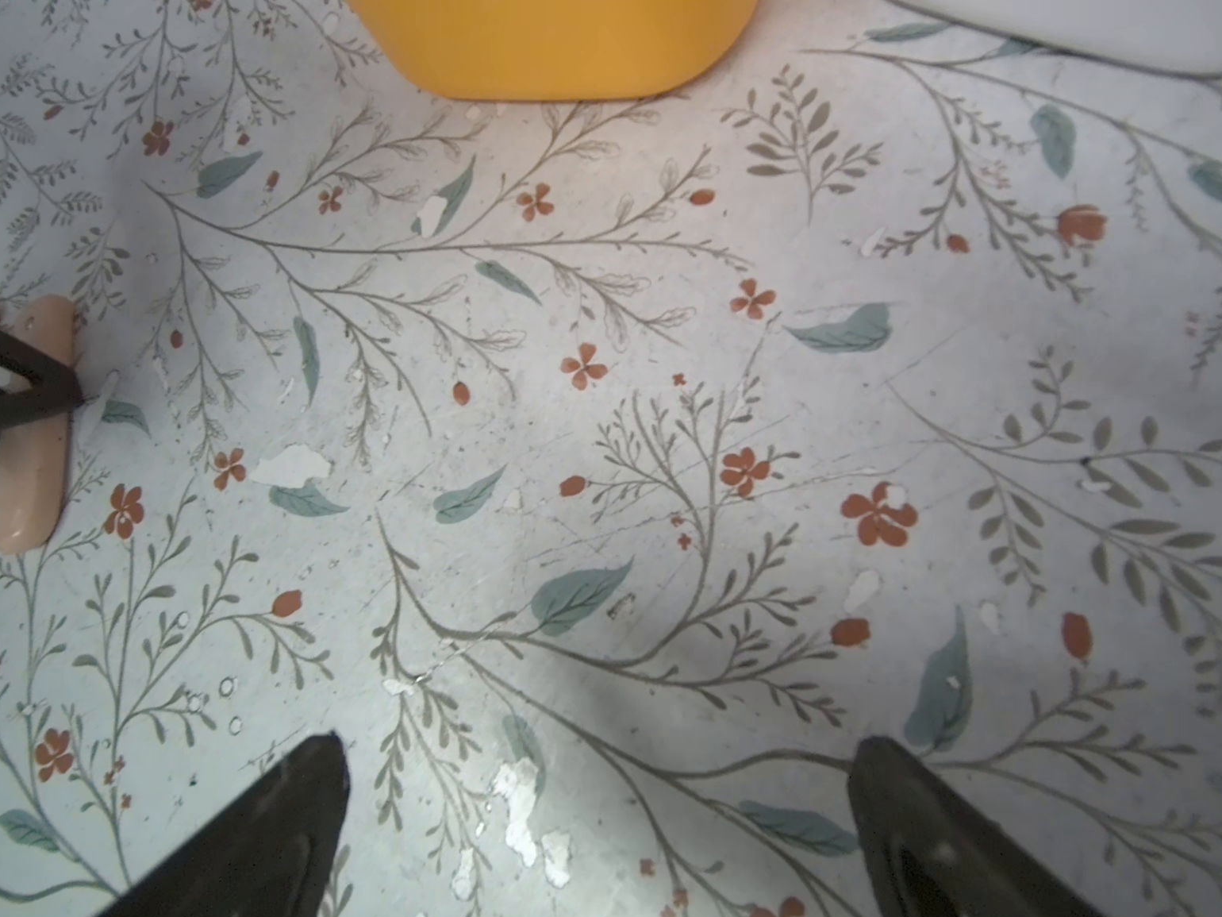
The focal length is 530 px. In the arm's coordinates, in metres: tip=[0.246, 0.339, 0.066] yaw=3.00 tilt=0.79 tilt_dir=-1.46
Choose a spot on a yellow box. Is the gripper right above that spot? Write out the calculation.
Yellow box: at (466, 48)
Where the gripper would land: (649, 728)
Error right in the image ≈ -0.051 m
Error up in the image ≈ 0.193 m
Image right, in the arm's axes = (cos(yaw), sin(yaw)) = (cos(3.00), sin(3.00)) = (-0.990, 0.141)
Image up, in the arm's axes = (-sin(yaw), cos(yaw)) = (-0.141, -0.990)
Move = error right × image right + error up × image up = -0.051 × (-0.990, 0.141) + 0.193 × (-0.141, -0.990) = (0.023, -0.198) m
Target = tip + move = (0.246, 0.339) + (0.023, -0.198) = (0.269, 0.141) m
Distance to move = √(0.023² + (-0.198)²) = 0.199 m
Lined up (within 0.02 m)? 0.199 ≥ 0.02, so no
